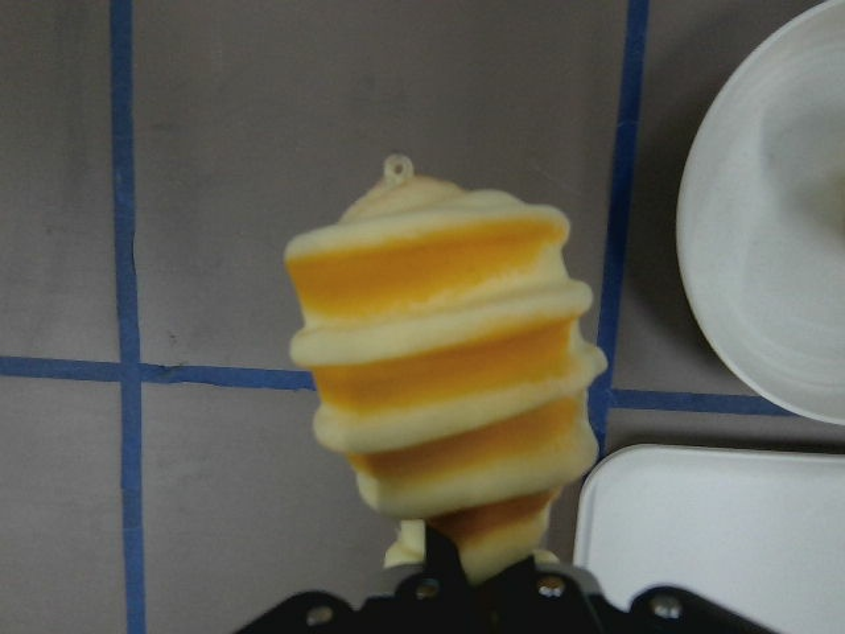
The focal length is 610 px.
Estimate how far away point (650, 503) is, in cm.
32.0
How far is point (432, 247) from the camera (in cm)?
11.2
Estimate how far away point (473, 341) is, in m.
0.11
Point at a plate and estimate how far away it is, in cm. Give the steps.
Pixel: (761, 201)
Opposite edges: (761, 45), (761, 394)
Size in pixels = 394 − 45 = 349 px
Actual size ≈ 15.6 cm
Distance = focal length × actual size ÷ size in pixels = 610 × 15.6 ÷ 349 = 27.3 cm
